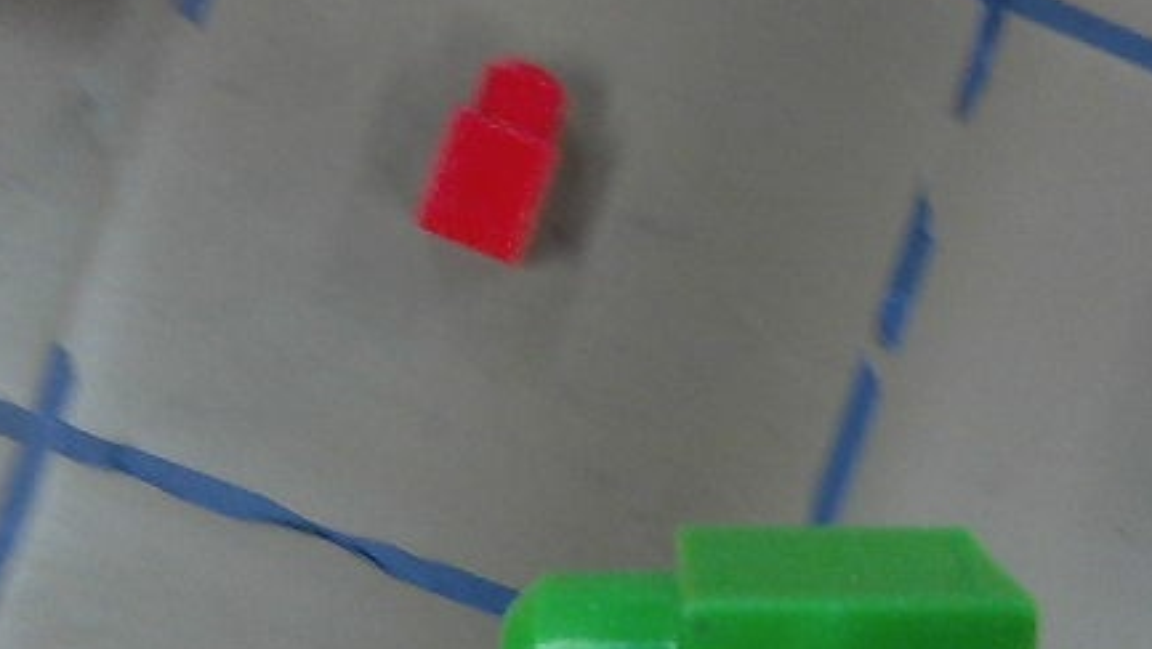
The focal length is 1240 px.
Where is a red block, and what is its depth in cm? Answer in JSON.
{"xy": [496, 166], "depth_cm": 38.4}
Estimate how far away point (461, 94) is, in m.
0.401
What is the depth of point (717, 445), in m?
0.401
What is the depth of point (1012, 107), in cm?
40.5
